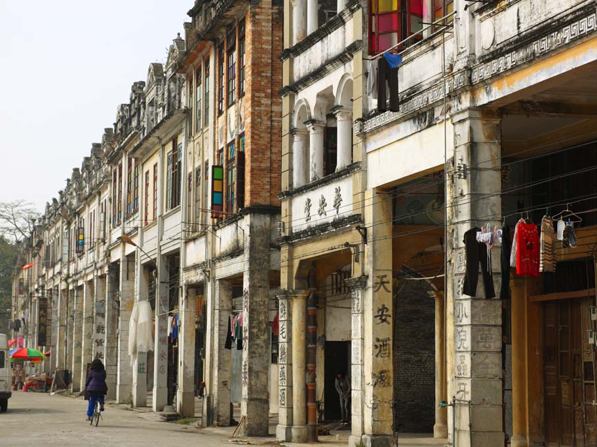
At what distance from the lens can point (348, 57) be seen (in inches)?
861

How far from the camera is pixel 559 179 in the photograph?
20.6 m

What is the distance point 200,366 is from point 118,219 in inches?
301

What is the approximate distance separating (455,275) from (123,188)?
30.7m

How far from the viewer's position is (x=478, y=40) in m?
16.5

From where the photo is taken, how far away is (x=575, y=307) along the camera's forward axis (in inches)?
800

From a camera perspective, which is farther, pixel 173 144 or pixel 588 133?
pixel 173 144

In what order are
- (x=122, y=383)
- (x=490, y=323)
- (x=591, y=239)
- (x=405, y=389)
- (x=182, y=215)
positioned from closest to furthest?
(x=490, y=323) < (x=591, y=239) < (x=405, y=389) < (x=182, y=215) < (x=122, y=383)

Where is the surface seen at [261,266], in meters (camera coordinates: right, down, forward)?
(-0.95, 1.10, 27.00)

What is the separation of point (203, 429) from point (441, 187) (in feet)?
37.1

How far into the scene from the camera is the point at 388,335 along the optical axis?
20.4 m

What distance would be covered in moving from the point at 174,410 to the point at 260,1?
13.9 m

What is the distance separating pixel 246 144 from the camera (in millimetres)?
27299

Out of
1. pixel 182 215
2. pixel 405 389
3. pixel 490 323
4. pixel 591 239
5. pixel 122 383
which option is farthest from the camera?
pixel 122 383

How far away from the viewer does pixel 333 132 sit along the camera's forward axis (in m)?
25.7

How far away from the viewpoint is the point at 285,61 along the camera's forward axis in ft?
83.2

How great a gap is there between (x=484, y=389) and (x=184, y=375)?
18637mm

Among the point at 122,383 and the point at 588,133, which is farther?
the point at 122,383

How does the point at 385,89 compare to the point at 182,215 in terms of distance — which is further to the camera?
the point at 182,215

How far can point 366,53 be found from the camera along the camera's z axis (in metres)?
21.1

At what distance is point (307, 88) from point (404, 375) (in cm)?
864

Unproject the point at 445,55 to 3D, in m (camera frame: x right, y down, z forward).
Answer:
(2.52, -2.88, 17.80)

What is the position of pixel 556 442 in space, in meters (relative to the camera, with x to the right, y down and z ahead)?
(5.15, 4.38, 20.82)
